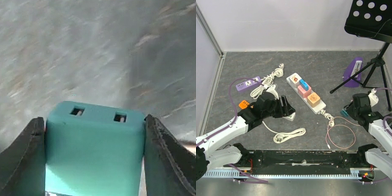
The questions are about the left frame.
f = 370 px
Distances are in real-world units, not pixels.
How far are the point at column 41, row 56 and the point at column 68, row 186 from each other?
About 10 centimeters

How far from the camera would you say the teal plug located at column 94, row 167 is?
About 14 centimeters

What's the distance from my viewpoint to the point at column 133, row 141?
About 13 centimeters

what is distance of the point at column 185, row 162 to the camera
About 10 centimeters

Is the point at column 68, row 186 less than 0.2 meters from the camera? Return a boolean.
True

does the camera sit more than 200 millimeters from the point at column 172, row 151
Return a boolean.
False

